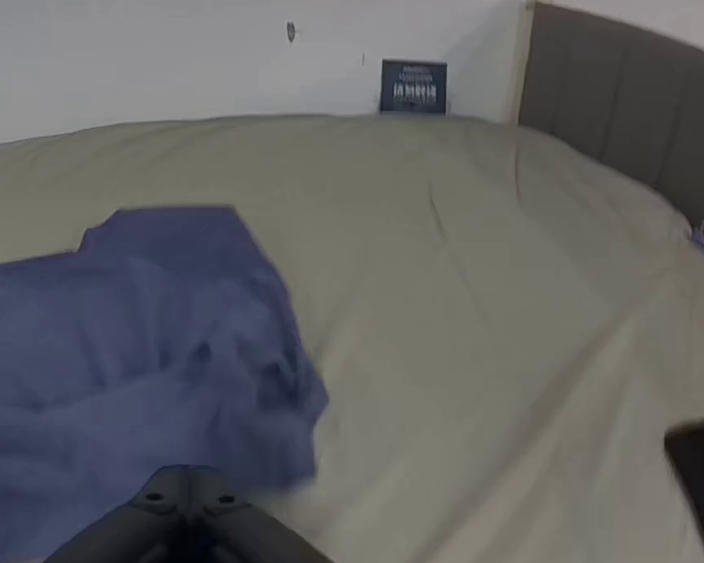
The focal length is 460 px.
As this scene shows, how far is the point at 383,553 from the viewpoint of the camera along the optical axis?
262 millimetres

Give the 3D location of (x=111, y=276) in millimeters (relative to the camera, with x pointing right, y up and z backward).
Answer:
(-221, 4, -389)

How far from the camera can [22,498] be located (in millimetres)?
222

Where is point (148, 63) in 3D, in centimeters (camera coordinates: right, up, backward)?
(-41.5, 48.2, -86.4)

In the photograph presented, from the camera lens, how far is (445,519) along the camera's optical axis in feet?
0.941

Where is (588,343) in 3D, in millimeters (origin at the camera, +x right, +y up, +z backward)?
(243, -61, -442)

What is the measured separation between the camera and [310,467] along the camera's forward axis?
297mm

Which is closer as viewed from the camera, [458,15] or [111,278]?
[111,278]

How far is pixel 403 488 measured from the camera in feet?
0.990

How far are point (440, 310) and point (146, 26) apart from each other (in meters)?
0.839

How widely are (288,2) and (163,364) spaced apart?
2.872ft

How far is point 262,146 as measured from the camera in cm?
77.2

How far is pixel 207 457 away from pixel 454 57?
1.114 m

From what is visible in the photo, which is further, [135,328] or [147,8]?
[147,8]

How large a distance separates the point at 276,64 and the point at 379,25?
26.2 cm

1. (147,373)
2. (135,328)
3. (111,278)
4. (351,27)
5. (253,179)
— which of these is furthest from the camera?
(351,27)

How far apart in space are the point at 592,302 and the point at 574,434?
7.50 inches

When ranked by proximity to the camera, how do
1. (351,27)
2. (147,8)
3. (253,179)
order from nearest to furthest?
1. (253,179)
2. (147,8)
3. (351,27)

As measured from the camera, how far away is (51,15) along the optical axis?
2.371ft

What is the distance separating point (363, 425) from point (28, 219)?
0.495m

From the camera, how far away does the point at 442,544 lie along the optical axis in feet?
0.893

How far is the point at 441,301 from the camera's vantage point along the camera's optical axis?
0.469 m

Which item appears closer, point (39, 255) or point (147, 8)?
point (39, 255)
